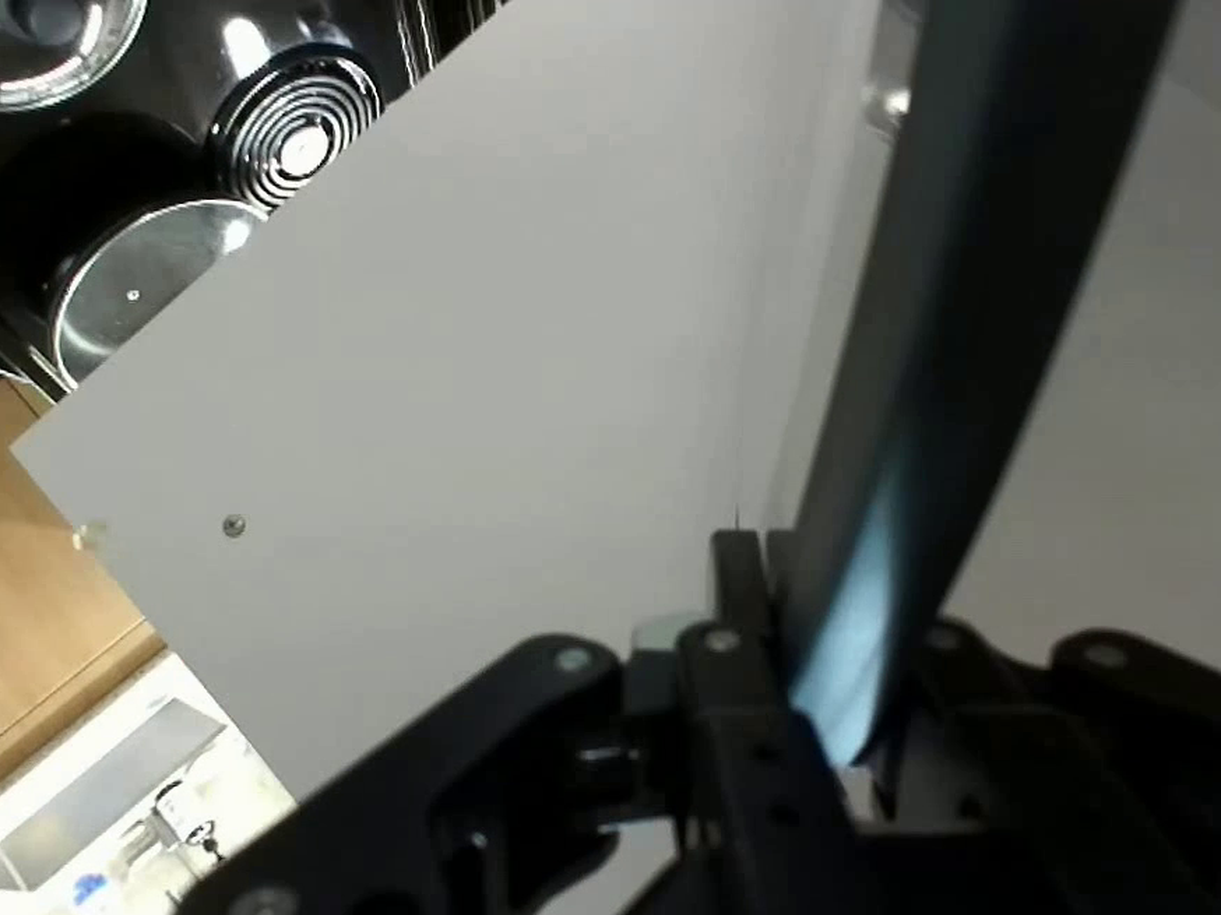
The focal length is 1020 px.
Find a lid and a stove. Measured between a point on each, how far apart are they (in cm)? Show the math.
Lid: pixel (168, 246), depth ≈ 100.6 cm
Stove: pixel (247, 85), depth ≈ 104.4 cm
Difference in the image plane ≈ 18.5 cm
Depth difference = 104.4 − 100.6 = 3.8 cm
Distance = √(difference in the image plane² + depth difference²) = √(18.5² + 3.8²) = 18.9 cm
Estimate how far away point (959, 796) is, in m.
0.11
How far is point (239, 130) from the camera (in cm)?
107.1
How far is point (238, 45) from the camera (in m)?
1.00
